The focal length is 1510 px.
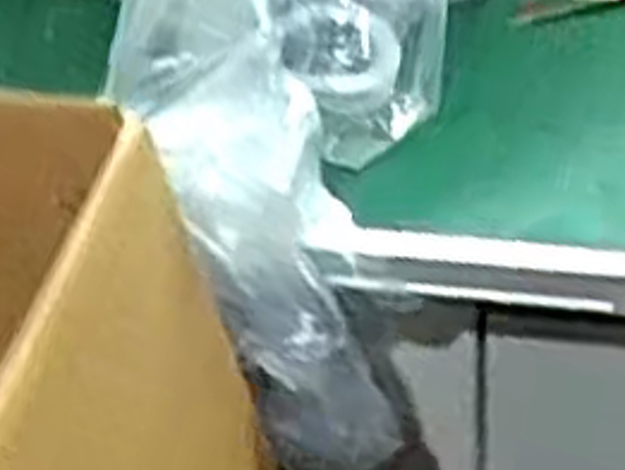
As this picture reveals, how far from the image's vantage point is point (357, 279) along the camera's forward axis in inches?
18.86

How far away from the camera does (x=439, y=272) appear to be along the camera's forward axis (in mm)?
470

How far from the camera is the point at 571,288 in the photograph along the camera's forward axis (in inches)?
18.29

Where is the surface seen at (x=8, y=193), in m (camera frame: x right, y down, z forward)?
(-0.091, -0.013, 0.452)

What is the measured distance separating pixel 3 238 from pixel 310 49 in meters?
0.129

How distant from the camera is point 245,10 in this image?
431 millimetres

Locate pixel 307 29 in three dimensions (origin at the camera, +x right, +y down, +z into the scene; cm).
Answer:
(-0.2, -7.2, 52.8)

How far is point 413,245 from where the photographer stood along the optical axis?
477 mm

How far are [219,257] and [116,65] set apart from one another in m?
0.069

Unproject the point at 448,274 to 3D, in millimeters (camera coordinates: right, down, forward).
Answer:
(42, 12, 470)

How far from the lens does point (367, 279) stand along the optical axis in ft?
1.571

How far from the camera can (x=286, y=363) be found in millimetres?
468

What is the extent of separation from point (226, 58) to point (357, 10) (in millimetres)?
115

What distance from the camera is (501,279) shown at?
467mm

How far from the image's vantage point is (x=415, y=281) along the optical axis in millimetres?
474

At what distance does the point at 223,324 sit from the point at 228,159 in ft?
0.174

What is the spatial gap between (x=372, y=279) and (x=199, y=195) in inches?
2.60

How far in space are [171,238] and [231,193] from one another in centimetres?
2.5
